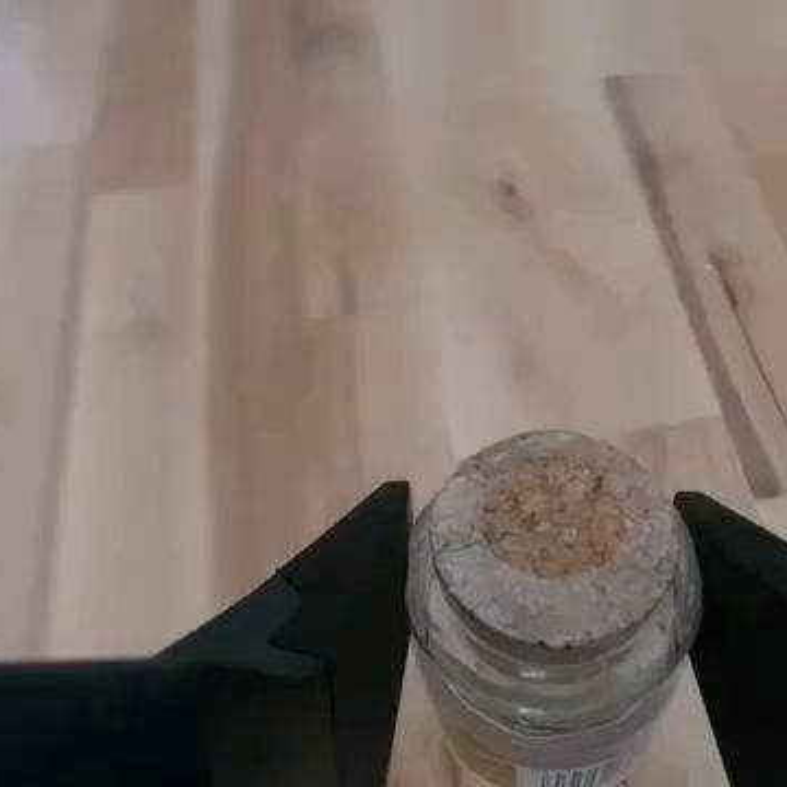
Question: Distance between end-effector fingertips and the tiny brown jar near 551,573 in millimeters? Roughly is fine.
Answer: 27

